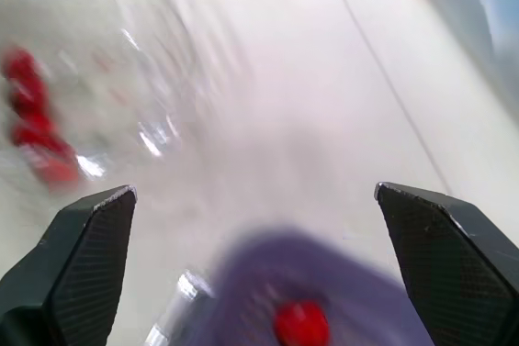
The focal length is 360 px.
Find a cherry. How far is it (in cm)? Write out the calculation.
Pixel: (301, 327)
Edges: (275, 332), (328, 326)
Apparent span = √((328 − 275)² + (332 − 326)²) = 53 px
Real span ≈ 3.1 cm
Distance from the camera = focal length × real span ÷ apparent span = 360 × 3.1 ÷ 53 = 21.1 cm
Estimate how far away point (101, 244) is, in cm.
7.5
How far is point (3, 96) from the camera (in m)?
0.295
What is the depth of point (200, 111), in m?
0.301
